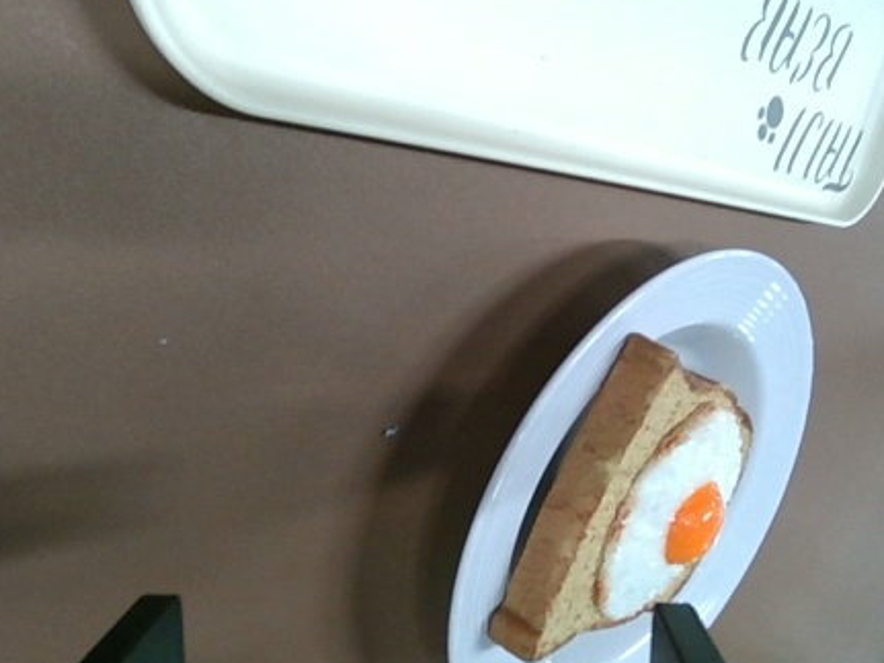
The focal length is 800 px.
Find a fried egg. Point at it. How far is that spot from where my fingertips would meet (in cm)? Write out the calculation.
Where the fingertips would meet: at (418, 642), depth ≈ 16.4 cm
Fried egg: at (669, 522), depth ≈ 29.9 cm
Forward = object depth − fingertip depth = 29.9 − 16.4 = 13.5 cm
Right of the fingertips ≈ 8.6 cm
Down from the fingertips ≈ 0.6 cm
Straight-line distance = √(forward² + right² + down²) = √(13.5² + 8.6² + 0.6²) = 16.0 cm
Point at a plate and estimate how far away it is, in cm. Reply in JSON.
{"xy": [729, 310], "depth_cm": 30.8}
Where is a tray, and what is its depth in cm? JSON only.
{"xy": [663, 15], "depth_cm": 26.9}
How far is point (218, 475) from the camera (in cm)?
21.8
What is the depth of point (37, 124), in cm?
16.1
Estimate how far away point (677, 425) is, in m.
0.292
